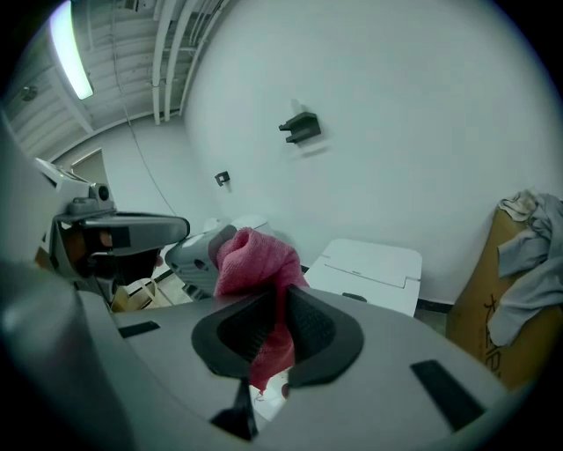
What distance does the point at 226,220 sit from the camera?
2118 mm

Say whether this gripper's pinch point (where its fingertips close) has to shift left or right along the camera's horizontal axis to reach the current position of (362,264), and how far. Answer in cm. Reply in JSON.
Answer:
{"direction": "right", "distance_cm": 31.7}

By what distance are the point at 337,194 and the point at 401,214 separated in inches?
12.22

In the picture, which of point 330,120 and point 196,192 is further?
point 196,192

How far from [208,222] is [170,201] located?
929 millimetres

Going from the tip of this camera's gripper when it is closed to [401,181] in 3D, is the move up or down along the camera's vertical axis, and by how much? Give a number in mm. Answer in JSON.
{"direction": "up", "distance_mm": 214}

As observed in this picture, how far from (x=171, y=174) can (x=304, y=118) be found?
8.040 ft

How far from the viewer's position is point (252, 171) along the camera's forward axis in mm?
1038

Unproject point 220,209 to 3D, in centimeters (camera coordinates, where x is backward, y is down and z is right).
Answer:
(-212.7, -24.2, -104.8)

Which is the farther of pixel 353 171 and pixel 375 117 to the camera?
pixel 353 171

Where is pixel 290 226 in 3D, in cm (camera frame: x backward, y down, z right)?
(-102.1, 2.6, 6.5)

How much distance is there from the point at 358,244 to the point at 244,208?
121.3 centimetres

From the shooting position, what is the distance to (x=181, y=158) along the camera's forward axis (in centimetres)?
188.7

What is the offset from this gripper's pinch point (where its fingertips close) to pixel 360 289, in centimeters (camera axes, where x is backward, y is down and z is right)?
(-26.7, 16.2, 26.1)

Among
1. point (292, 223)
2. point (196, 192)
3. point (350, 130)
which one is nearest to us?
point (350, 130)

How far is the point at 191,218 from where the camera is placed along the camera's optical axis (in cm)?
213.4

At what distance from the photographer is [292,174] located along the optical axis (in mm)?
775

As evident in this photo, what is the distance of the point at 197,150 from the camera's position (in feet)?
5.74

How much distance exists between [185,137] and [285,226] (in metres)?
2.50

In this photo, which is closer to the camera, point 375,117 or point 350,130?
point 375,117

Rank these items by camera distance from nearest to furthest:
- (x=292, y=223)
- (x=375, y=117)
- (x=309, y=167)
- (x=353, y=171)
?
(x=375, y=117)
(x=353, y=171)
(x=309, y=167)
(x=292, y=223)

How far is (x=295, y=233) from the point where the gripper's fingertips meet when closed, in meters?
0.93

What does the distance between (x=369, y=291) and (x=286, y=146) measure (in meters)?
0.79

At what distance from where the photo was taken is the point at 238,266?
91 mm

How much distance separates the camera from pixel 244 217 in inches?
41.92

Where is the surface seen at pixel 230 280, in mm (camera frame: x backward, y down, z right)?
(-90, 42, -39)

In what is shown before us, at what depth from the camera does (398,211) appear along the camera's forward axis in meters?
0.46
